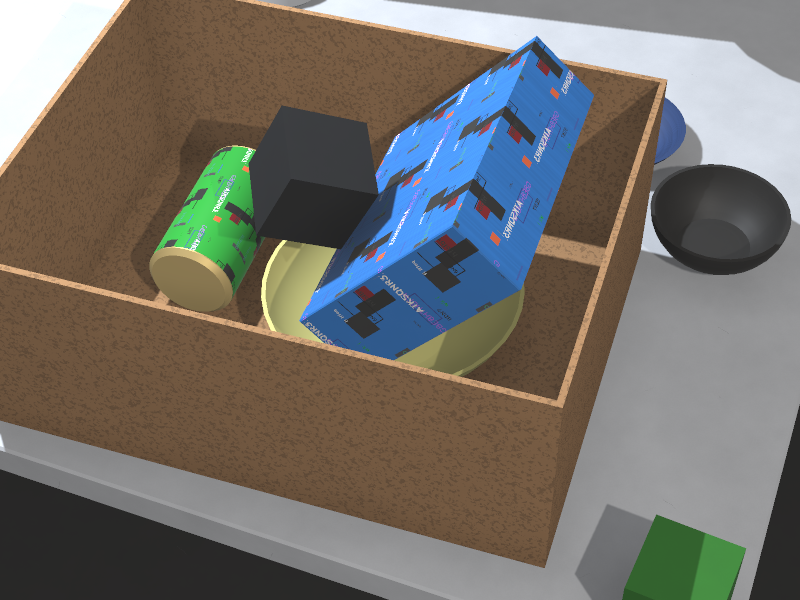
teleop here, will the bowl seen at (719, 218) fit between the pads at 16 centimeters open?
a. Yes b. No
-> a
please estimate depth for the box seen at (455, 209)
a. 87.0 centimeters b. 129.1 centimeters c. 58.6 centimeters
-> a
